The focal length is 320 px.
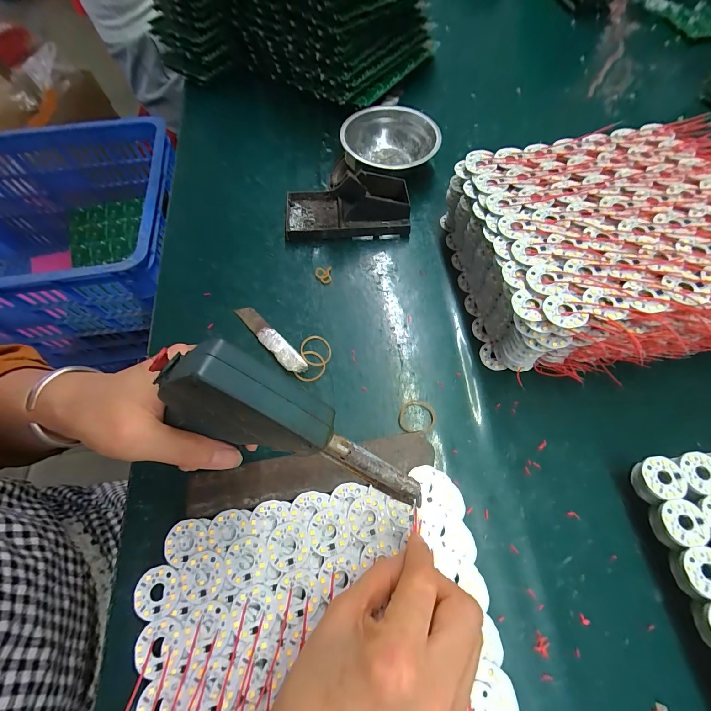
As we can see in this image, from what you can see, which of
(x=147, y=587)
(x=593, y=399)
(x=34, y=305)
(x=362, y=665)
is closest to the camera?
(x=362, y=665)

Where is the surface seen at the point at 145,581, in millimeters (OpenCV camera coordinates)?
(-148, 159, 224)

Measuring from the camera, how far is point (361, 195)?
351 mm

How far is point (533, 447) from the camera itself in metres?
0.28

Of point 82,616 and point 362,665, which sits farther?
point 82,616

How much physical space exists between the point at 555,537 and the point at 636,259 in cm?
23.3

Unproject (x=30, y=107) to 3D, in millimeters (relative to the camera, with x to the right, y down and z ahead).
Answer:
(-942, -721, 918)

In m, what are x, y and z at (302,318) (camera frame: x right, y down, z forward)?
(-0.057, -0.040, 0.339)

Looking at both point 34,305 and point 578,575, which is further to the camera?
point 34,305

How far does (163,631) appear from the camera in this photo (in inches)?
8.35

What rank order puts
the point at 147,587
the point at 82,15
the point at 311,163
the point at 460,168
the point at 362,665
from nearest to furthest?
1. the point at 362,665
2. the point at 147,587
3. the point at 460,168
4. the point at 311,163
5. the point at 82,15

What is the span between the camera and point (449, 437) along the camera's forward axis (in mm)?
288

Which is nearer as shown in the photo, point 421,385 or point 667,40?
point 421,385

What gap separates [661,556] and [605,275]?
223 millimetres

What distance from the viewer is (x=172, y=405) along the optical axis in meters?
0.17

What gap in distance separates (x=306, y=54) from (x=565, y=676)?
72.8 cm

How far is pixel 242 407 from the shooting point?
0.16 m

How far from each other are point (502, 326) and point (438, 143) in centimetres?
26.9

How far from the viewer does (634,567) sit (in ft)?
0.81

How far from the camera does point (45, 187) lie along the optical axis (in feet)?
2.32

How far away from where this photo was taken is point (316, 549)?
0.23m

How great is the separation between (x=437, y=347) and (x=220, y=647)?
0.29 metres

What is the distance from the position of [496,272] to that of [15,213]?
3.549 feet
